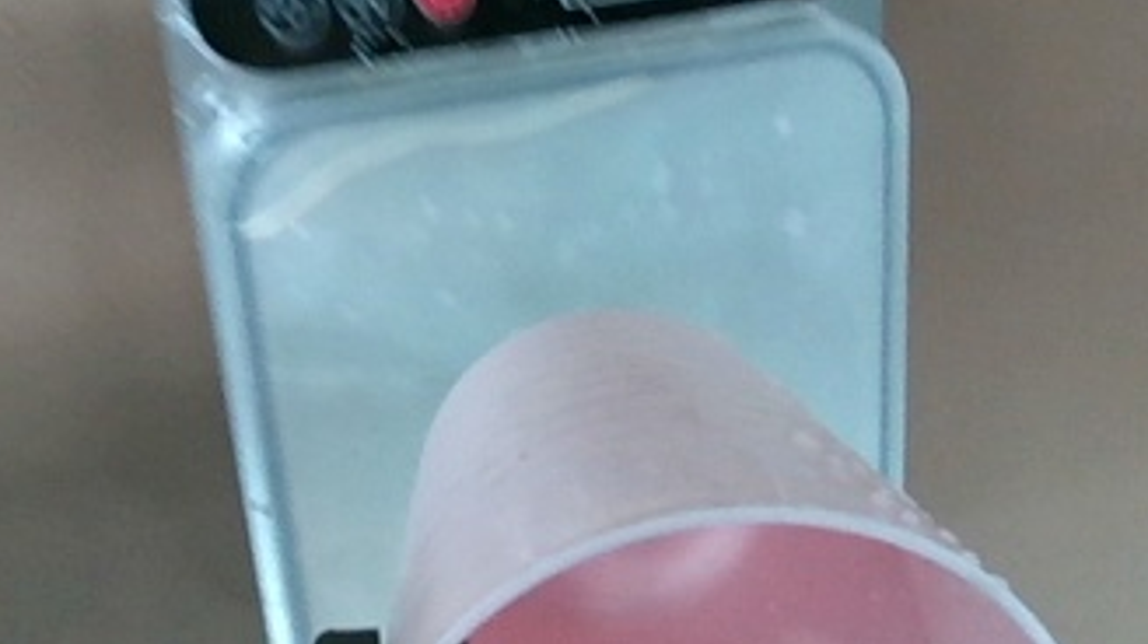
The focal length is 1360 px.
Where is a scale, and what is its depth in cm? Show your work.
Pixel: (526, 50)
Edges: (199, 253), (903, 130)
Size in the image = √((903 - 199)² + (253 - 130)²) = 715 px
Actual size ≈ 14.6 cm
Distance = focal length × actual size / size in the image = 1360 × 14.6 / 715 = 27.8 cm
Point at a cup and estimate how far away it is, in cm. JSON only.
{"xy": [715, 624], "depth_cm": 21.2}
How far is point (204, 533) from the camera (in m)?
0.311
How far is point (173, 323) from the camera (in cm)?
29.3
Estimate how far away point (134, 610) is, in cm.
31.2
